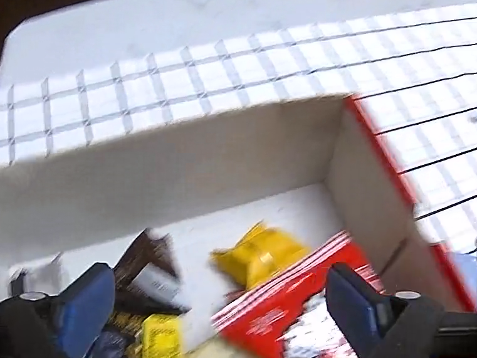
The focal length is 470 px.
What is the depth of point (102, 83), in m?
0.46
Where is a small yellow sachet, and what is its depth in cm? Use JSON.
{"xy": [161, 353], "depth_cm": 27.6}
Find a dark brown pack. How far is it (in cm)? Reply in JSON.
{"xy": [150, 272], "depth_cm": 30.8}
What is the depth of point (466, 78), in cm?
48.2
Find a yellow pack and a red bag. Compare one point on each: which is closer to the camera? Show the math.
Yellow pack: at (261, 253), depth ≈ 32.4 cm
Red bag: at (281, 331), depth ≈ 25.1 cm
Comparison: 25.1 < 32.4
Closer: red bag
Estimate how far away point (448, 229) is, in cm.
36.9
